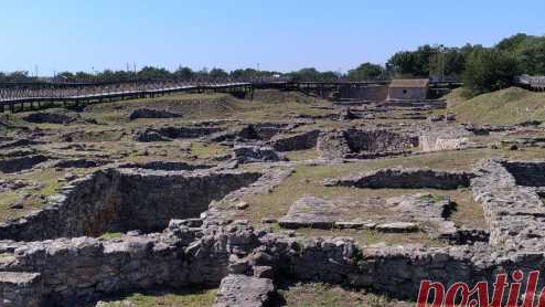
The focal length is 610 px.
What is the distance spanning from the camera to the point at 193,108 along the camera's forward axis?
161 ft

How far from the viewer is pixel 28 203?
12.8 metres

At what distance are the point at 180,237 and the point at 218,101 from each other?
43.3 m

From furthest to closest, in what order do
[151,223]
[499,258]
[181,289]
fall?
[151,223] → [181,289] → [499,258]

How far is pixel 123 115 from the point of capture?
41.9 m

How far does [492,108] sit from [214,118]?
62.8ft

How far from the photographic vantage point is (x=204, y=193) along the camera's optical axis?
15573 millimetres

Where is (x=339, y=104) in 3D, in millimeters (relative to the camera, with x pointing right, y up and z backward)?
(7108, 5228, -64751)

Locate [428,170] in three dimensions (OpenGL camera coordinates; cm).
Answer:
(369, -40, -1436)

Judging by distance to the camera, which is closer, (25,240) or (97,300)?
(97,300)

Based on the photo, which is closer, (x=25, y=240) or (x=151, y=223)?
(x=25, y=240)

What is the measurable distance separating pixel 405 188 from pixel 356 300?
678cm

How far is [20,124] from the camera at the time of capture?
34.8 meters

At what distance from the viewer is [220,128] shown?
33.7m

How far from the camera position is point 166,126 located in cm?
3343

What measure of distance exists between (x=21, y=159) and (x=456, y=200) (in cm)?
1514

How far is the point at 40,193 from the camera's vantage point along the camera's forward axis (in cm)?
1359

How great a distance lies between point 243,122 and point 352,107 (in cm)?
2063

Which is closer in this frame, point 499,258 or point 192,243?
point 499,258

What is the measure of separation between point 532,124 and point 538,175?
1581 cm

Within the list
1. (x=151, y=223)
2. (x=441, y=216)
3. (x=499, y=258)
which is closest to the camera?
(x=499, y=258)

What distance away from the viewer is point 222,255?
895cm

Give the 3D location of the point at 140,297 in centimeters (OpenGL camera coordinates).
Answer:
(-182, -199, -858)
